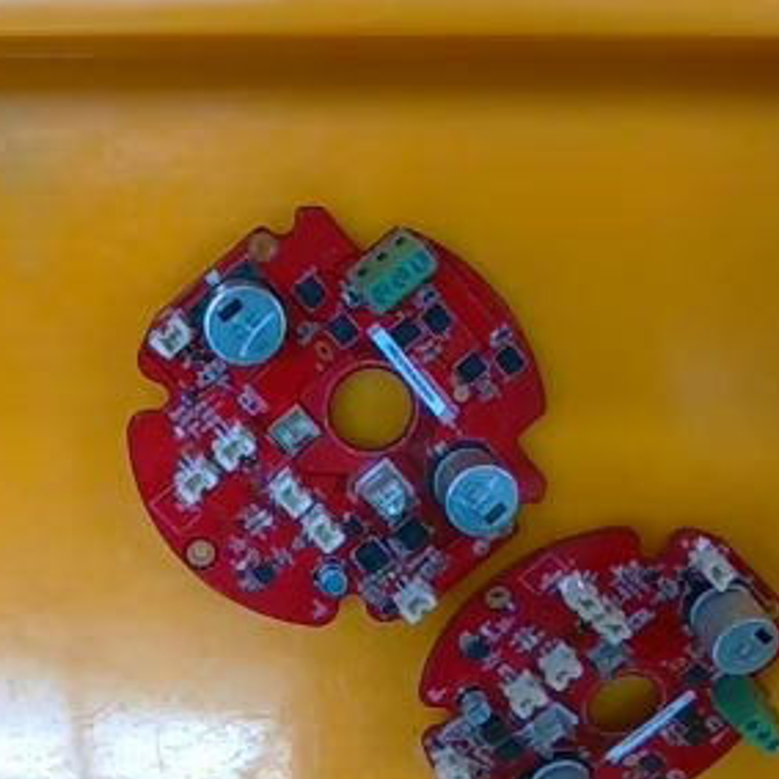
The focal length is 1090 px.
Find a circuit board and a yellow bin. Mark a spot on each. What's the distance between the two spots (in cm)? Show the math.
Circuit board: at (249, 466), depth ≈ 24.2 cm
Yellow bin: at (744, 26), depth ≈ 15.8 cm
Difference across the image ≈ 10.5 cm
Depth difference = 24.2 − 15.8 = 8.4 cm
Total distance = √(difference across the image² + depth difference²) = √(10.5² + 8.4²) = 13.4 cm
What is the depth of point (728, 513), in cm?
25.7
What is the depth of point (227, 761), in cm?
27.9
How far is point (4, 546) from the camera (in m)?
0.256
